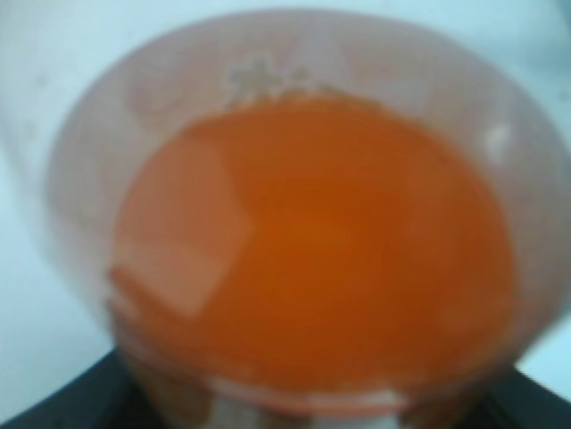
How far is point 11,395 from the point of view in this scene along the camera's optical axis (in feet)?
0.617

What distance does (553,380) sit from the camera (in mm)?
190

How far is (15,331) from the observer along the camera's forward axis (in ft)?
0.679

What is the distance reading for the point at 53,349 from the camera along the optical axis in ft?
0.657

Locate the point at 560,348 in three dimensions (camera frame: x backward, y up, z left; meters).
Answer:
(-0.197, -0.066, -0.122)

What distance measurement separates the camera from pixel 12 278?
22.5 centimetres

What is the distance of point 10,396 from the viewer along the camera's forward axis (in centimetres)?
18.8

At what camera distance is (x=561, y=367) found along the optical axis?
7.54 inches

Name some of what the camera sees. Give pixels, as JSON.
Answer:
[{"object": "blurred bottle", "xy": [303, 241]}]

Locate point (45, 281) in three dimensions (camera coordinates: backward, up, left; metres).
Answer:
(-0.223, -0.041, 0.121)

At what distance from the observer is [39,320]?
0.210m
